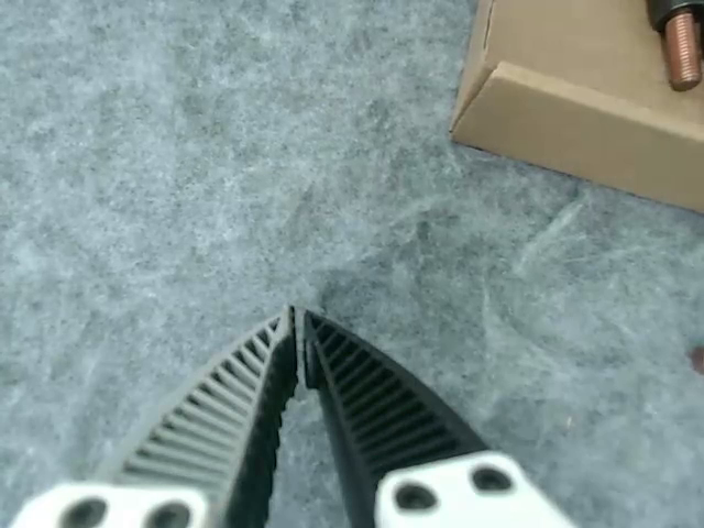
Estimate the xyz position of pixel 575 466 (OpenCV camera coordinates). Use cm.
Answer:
(6.8, 6.1, 15.0)

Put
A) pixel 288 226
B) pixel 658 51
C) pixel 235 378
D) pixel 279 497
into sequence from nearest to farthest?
1. pixel 235 378
2. pixel 279 497
3. pixel 288 226
4. pixel 658 51

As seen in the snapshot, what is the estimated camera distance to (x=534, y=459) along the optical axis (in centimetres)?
15.0

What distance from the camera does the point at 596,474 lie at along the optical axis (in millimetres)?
150

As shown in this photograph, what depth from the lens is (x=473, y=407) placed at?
0.152 metres

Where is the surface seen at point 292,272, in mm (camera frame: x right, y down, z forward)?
(-19, 3, 160)

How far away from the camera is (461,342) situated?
6.22 inches

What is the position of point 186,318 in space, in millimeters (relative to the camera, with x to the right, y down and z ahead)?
(-50, 17, 153)

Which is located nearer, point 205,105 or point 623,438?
point 623,438

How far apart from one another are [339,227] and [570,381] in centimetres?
8.9

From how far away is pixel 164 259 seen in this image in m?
0.157

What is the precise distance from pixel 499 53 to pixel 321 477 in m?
0.163

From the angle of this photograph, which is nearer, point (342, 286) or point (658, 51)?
point (342, 286)

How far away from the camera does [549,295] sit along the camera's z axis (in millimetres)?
165

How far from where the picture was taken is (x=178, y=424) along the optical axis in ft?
0.288

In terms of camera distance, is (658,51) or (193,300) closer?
(193,300)

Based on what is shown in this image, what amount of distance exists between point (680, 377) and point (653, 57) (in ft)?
0.410

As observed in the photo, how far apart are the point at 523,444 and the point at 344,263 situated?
0.255ft

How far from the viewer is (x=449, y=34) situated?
0.192 meters

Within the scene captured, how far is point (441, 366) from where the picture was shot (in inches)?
6.11

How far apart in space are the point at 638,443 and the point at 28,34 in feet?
0.806

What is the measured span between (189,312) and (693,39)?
0.212 meters

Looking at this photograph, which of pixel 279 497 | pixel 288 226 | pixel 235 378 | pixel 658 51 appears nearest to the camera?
pixel 235 378
